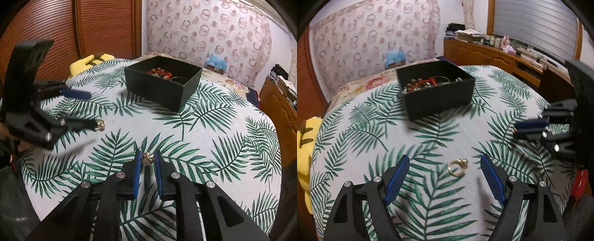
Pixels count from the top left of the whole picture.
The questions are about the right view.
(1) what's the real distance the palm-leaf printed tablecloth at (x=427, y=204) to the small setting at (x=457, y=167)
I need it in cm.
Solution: 6.0
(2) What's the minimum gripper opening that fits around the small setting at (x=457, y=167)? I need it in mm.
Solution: 26
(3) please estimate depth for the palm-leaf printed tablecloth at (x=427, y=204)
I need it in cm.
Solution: 10.7
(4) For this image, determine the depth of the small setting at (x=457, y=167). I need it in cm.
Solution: 13.9
